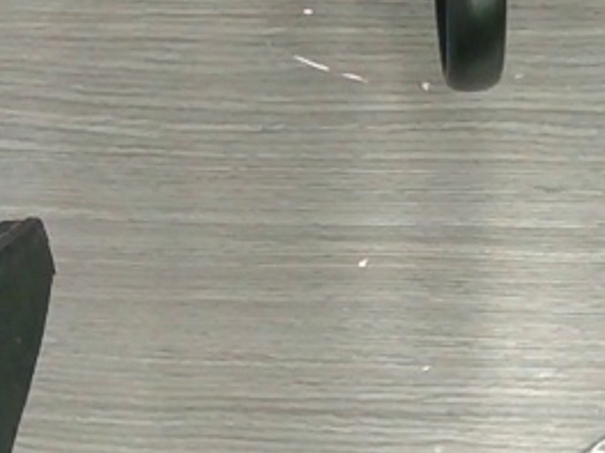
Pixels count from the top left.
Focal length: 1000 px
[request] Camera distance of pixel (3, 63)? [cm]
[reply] about 40.2 cm
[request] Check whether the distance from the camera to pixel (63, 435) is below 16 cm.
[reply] no
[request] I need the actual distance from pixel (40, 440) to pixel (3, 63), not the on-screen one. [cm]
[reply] about 14.8 cm
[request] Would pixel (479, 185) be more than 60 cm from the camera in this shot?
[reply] no
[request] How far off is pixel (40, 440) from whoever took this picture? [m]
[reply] about 0.390 m
